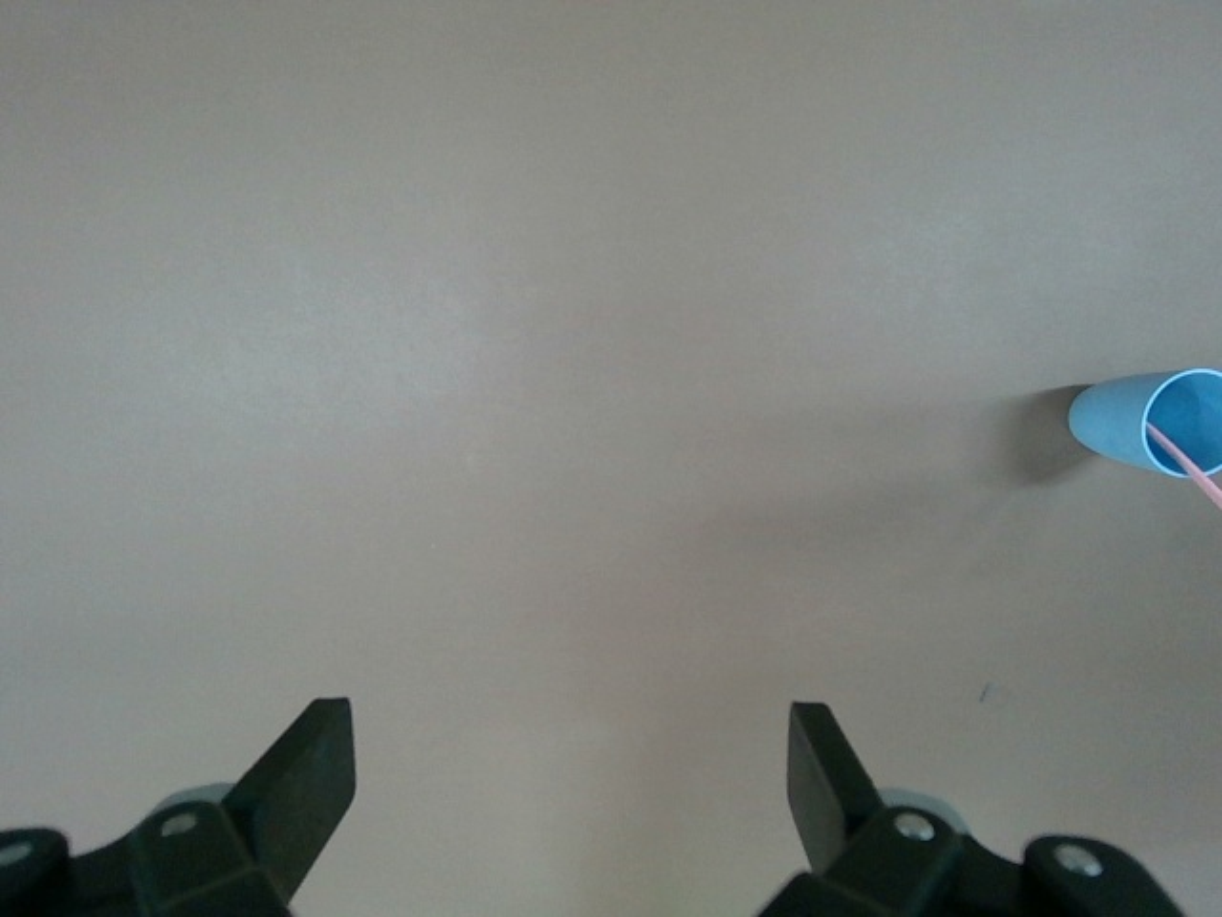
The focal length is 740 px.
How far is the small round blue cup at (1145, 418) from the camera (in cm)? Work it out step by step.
Real span ≈ 7.0 cm
Endpoints: (1145, 375), (1145, 467)
Span in the image = 467 − 375 = 92 px
Depth = focal length × real span / span in the image = 740 × 7.0 / 92 = 56.3 cm
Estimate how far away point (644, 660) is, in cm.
63.9
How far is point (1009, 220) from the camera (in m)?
0.600
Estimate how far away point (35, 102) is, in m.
0.572
